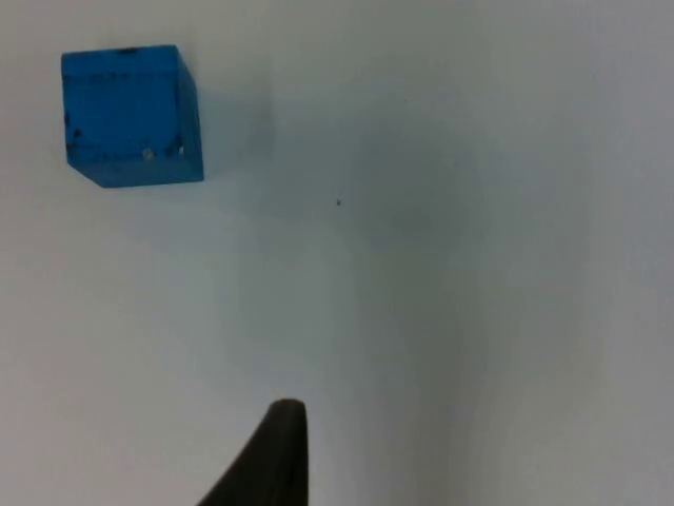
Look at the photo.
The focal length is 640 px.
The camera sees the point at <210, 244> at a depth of 32.5 centimeters.
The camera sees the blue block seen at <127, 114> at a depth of 28.0 centimeters.
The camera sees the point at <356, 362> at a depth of 32.1 centimeters.
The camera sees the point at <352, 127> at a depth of 33.2 centimeters.
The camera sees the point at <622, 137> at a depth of 33.6 centimeters.
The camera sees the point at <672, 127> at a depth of 33.7 centimeters.
